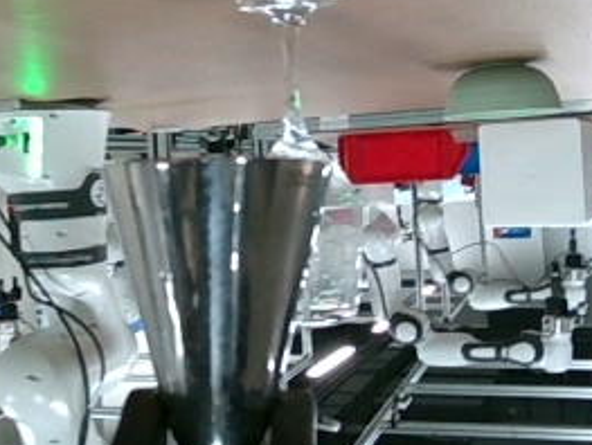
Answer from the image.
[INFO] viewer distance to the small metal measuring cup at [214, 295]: 14.2 cm
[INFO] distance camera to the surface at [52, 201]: 110.3 cm
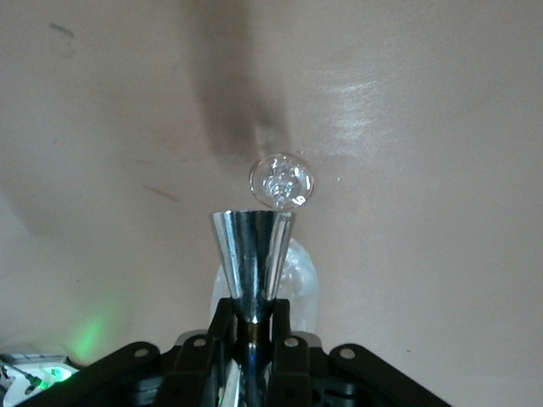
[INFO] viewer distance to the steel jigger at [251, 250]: 13.4 cm
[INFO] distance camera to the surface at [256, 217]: 13.2 cm
